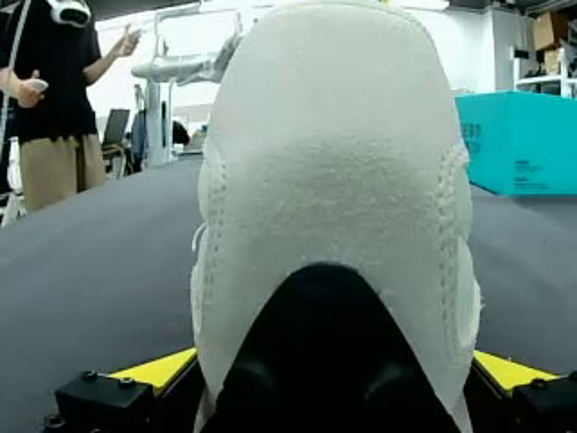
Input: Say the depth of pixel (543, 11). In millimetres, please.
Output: It's about 3722 millimetres away.
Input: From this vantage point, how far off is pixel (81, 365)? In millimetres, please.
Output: It's 144 millimetres away.
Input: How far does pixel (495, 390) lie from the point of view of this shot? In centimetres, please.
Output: The depth is 7.6 centimetres.
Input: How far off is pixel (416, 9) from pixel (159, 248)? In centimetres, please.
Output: They're about 531.3 centimetres apart.
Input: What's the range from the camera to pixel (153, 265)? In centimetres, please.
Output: It's about 26.2 centimetres away.
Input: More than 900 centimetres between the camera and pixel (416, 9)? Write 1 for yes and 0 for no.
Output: 0
